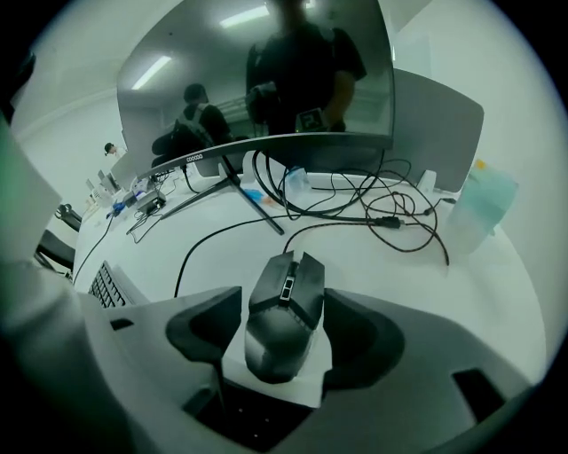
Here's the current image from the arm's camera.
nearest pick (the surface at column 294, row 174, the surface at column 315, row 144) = The surface at column 315, row 144
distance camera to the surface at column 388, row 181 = 10.2 in
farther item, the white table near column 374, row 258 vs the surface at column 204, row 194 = The surface at column 204, row 194
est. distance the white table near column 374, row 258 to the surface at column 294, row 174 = 7.8 in
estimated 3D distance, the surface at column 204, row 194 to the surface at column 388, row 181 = 17.6 in
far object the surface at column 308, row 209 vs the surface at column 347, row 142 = The surface at column 308, row 209
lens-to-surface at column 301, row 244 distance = 7.1 in
